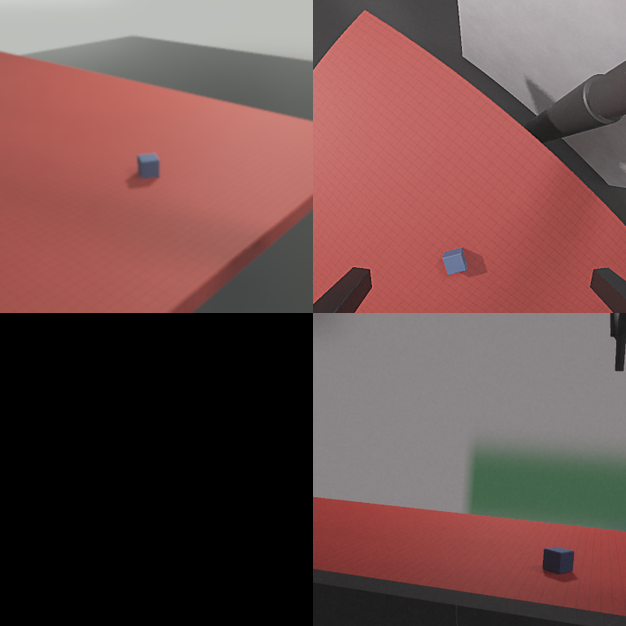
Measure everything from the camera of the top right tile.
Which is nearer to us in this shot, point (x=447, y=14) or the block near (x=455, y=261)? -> Between point (x=447, y=14) and the block near (x=455, y=261), the lens is nearest to the block near (x=455, y=261).
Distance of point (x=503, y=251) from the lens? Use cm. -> The depth of point (x=503, y=251) is 40.3 cm.
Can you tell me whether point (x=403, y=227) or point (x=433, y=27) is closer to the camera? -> Looking at point (x=403, y=227) and point (x=433, y=27), the camera sits closer to point (x=403, y=227).
